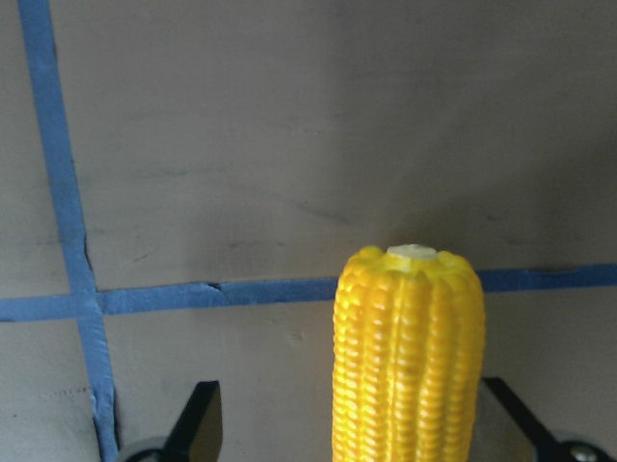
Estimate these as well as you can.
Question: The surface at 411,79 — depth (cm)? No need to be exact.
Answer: about 16 centimetres

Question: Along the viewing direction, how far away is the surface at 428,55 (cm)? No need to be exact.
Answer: about 16 centimetres

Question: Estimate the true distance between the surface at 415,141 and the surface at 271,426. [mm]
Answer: about 135 millimetres

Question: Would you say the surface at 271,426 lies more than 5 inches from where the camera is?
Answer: yes

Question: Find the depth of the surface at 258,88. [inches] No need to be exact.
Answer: about 6 inches

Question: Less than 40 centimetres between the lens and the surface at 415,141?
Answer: yes

